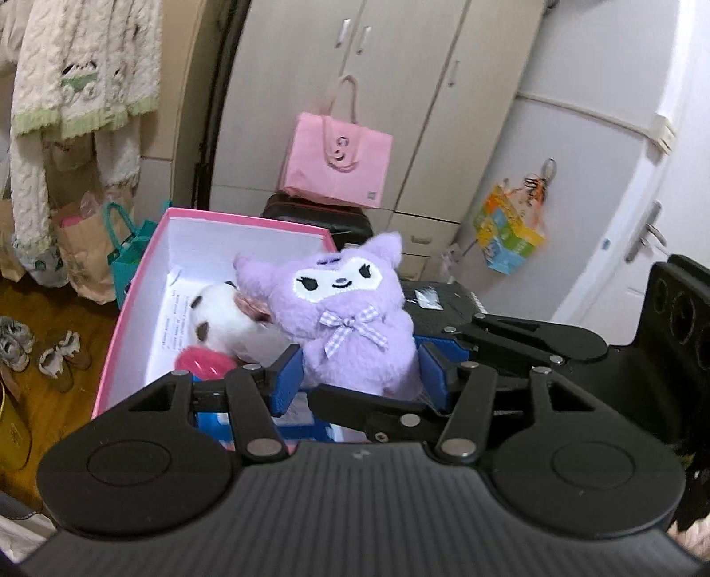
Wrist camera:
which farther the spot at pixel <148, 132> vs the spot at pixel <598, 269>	the spot at pixel <148, 132>
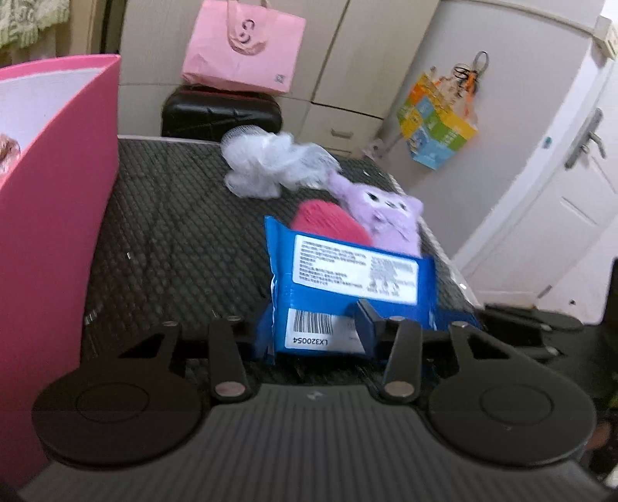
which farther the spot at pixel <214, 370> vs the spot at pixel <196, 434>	the spot at pixel <214, 370>
